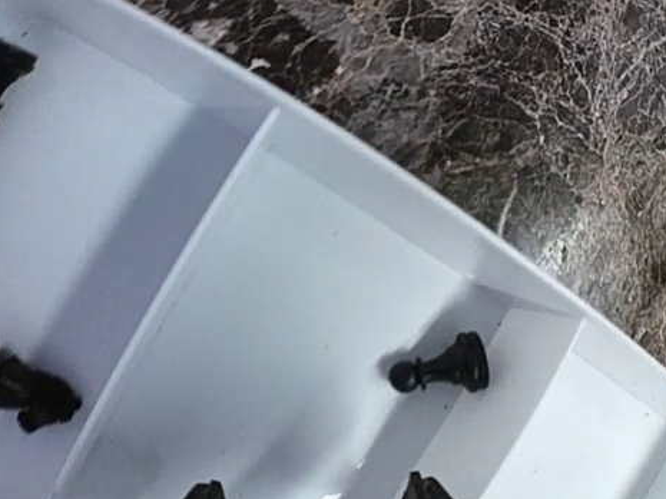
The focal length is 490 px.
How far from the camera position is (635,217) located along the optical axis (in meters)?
0.142

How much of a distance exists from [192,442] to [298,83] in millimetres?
95

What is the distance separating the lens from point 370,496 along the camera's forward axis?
12.4 cm

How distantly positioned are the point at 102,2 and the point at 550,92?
0.124m

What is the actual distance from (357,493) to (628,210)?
121 millimetres

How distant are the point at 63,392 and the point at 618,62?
7.67 inches

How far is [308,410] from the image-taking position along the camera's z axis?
0.120 m

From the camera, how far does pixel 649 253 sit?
14.4cm

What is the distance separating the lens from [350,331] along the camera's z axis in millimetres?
122

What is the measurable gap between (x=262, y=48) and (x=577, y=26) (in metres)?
0.104

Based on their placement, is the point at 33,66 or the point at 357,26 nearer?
the point at 33,66

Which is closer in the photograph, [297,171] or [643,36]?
[297,171]

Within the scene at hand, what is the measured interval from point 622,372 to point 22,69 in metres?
0.181

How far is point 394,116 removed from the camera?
0.126 meters

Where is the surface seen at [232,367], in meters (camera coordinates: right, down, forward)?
(-0.024, 0.029, 0.116)

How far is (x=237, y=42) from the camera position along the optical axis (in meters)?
0.118

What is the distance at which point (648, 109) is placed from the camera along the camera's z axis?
0.144 m

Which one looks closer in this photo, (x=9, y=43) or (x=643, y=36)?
(x=9, y=43)

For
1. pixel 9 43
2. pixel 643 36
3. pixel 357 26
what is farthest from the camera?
pixel 643 36

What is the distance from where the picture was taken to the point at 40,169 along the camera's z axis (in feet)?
0.350

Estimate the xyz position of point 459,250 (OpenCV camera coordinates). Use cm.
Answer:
(2.8, 0.0, 10.8)

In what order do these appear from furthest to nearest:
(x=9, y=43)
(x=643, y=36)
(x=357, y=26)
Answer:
(x=643, y=36)
(x=357, y=26)
(x=9, y=43)

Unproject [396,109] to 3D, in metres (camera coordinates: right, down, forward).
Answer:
(0.017, -0.037, 0.126)
